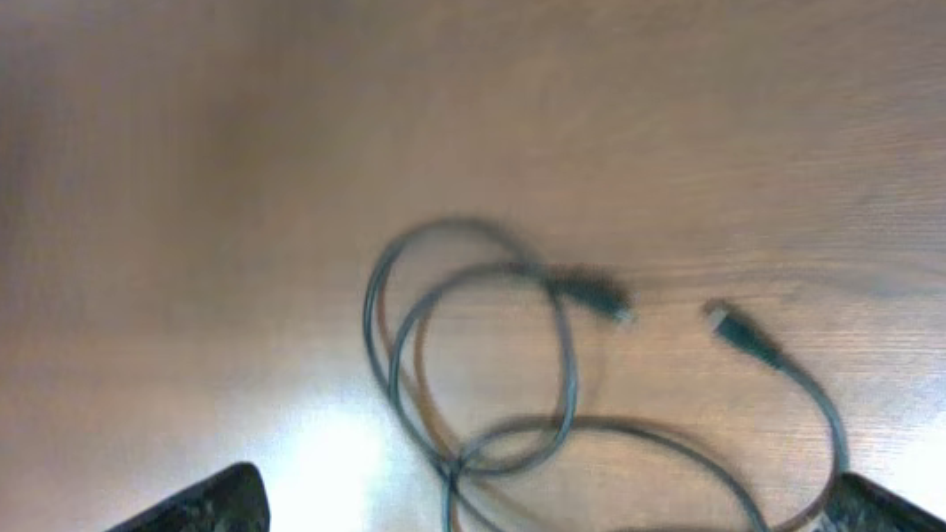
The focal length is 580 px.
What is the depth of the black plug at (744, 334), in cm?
30.2
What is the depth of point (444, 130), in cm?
36.1
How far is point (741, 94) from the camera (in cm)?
29.3
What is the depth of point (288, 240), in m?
0.426
